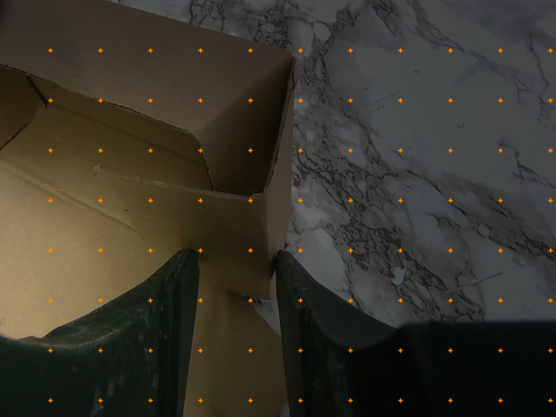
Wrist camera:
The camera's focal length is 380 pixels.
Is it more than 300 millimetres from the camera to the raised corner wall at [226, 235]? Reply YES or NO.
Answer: NO
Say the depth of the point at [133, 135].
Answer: 217 millimetres
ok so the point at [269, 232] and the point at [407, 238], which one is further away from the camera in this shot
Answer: the point at [407, 238]
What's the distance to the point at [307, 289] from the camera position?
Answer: 100 millimetres
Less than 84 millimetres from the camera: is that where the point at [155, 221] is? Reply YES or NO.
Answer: NO
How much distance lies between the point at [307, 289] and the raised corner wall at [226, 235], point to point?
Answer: 33 millimetres
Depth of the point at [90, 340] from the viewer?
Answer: 59 millimetres
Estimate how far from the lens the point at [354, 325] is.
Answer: 76 millimetres
